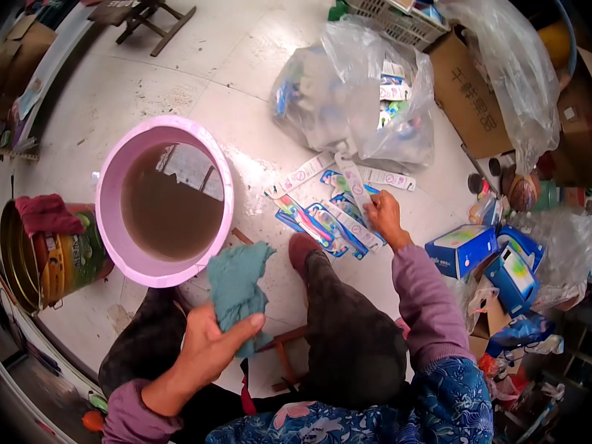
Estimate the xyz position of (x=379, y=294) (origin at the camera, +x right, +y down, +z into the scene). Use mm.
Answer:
(282, 246, 701)

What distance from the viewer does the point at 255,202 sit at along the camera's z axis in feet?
2.07

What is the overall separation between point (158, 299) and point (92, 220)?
328 millimetres

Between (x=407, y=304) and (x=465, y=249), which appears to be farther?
(x=465, y=249)

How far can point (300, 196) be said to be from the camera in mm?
651

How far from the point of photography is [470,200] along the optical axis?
2.432 feet

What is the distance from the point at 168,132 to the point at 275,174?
316 millimetres

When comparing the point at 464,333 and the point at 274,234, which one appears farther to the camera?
the point at 274,234

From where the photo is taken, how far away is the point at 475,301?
559 mm

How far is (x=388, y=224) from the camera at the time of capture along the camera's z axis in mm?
446

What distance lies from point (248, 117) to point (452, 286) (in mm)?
894

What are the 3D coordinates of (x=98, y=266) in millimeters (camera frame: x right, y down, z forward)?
(-579, 137, 468)

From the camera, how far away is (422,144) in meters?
0.54

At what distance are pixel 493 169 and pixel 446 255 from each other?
566mm

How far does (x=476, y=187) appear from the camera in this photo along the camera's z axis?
74.0 centimetres

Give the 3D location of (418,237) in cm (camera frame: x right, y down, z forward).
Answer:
(43.9, 5.7, 73.4)

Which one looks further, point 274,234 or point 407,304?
point 274,234

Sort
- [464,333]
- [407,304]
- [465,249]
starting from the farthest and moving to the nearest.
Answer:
[465,249], [407,304], [464,333]

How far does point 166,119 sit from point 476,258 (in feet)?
3.21

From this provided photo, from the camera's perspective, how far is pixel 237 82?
600 mm

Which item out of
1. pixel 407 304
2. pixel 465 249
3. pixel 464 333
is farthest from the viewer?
pixel 465 249

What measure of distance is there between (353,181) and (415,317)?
33.2cm

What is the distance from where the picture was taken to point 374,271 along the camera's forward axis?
68.7 centimetres
